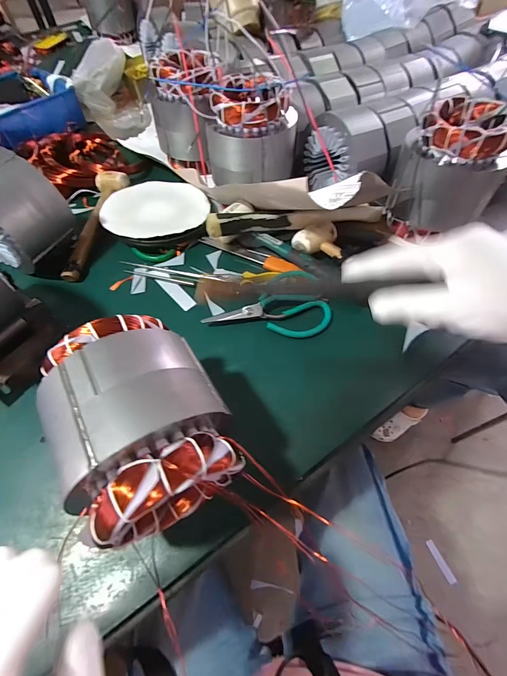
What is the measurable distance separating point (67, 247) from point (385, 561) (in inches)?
29.62

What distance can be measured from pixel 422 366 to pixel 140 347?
0.363 metres

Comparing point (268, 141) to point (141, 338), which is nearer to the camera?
point (141, 338)

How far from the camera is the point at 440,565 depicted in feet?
3.108

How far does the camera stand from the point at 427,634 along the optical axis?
0.430 metres

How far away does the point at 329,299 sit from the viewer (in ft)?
1.602

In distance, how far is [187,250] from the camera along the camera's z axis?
0.573 metres

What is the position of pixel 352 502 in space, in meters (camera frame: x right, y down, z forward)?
(0.164, 0.273, 0.522)

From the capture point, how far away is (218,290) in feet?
1.671

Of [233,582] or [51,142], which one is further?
[233,582]

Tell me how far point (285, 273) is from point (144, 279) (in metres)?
0.239

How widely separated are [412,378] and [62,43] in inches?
60.50

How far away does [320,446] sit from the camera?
378 mm

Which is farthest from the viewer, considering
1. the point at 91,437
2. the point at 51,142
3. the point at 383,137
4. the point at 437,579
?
the point at 437,579

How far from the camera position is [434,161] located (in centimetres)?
46.9

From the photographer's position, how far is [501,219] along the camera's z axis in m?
0.610

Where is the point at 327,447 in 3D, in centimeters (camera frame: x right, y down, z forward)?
(8.9, 13.1, 37.8)

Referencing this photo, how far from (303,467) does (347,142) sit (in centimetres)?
51.1

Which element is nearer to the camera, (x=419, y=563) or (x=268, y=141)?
(x=268, y=141)

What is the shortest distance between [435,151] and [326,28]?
2.216 ft

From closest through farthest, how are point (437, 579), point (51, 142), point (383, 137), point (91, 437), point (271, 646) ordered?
point (91, 437) < point (271, 646) < point (383, 137) < point (51, 142) < point (437, 579)

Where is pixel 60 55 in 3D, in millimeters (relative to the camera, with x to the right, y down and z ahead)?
(-641, -942, 1048)

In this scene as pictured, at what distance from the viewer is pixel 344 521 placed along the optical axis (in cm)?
51.0
